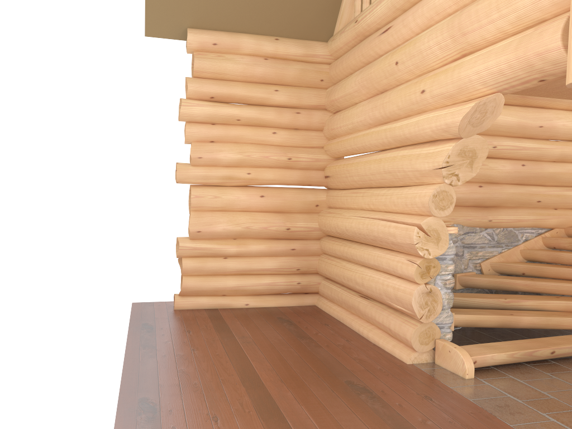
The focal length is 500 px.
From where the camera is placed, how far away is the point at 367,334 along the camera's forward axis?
6.36 metres

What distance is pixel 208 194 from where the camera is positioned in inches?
309

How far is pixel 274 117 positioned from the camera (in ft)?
26.0

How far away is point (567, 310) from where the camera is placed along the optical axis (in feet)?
20.7

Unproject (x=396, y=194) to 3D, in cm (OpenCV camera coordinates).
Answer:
(134, -24, 602)

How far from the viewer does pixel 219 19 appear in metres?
7.65

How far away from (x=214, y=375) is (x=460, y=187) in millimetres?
4193

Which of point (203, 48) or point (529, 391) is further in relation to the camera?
point (203, 48)

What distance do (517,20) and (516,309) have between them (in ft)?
12.5

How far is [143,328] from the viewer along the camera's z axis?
262 inches

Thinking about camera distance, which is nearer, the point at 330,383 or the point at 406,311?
the point at 330,383

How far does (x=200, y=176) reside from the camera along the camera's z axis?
778 centimetres

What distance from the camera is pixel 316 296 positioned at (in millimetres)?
8425

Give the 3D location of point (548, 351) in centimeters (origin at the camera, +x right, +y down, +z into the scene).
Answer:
(291, 152, 548)

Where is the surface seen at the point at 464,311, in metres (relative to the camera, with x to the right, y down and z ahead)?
(2.14, 1.17, 5.94)

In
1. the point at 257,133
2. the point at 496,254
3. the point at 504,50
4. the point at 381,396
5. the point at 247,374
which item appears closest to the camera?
the point at 504,50

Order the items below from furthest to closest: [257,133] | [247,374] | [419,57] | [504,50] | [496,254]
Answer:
[257,133] > [496,254] > [419,57] > [247,374] > [504,50]

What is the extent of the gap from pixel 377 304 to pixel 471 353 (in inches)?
58.4

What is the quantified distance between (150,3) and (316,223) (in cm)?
422

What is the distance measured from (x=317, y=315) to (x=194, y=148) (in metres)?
3.21

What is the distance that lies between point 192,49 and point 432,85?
4110mm

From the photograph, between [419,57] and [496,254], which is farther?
[496,254]

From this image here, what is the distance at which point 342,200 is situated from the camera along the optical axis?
7.66 metres
